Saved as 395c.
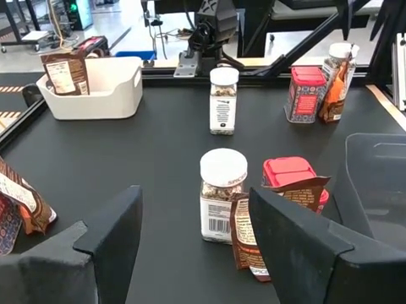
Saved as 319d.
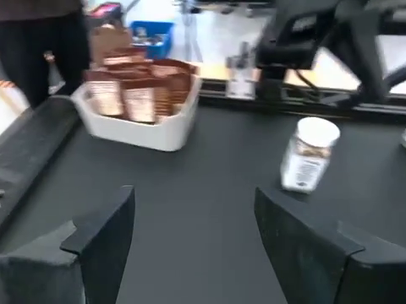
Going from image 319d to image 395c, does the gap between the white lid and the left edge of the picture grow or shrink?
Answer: shrink
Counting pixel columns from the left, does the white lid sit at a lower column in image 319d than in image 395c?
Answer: no
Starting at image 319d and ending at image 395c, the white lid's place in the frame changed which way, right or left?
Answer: left
